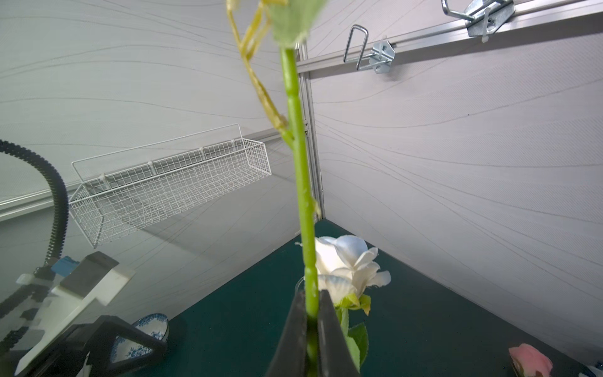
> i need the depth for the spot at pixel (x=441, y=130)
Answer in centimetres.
46.3 cm.
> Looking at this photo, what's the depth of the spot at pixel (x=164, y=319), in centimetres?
53.6 cm.
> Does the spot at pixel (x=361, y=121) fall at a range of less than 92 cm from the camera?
Yes.
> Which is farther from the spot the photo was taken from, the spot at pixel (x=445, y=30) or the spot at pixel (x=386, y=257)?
The spot at pixel (x=386, y=257).
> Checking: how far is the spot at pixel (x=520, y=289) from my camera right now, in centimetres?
44.9 cm.
